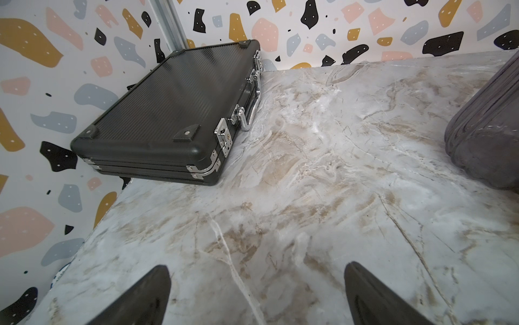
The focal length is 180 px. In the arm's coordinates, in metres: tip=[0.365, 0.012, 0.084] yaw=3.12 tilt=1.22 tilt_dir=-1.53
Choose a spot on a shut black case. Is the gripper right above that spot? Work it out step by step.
Shut black case: at (173, 112)
Where the gripper would land: (270, 300)
Gap right in the image ≈ -0.113 m
Gap up in the image ≈ 0.189 m
Image right, in the arm's axes = (cos(yaw), sin(yaw)) = (cos(3.12), sin(3.12)) = (-1.000, 0.022)
Image up, in the arm's axes = (-sin(yaw), cos(yaw)) = (-0.022, -1.000)
Move = gap right · image right + gap up · image up = -0.113 · (-1.000, 0.022) + 0.189 · (-0.022, -1.000) = (0.109, -0.191) m
Goal = tip + move = (0.365, 0.012) + (0.109, -0.191) = (0.474, -0.179) m
Distance to move = √(0.109² + (-0.191)²) = 0.220 m
Lined up (within 0.02 m)? 0.220 ≥ 0.02, so no
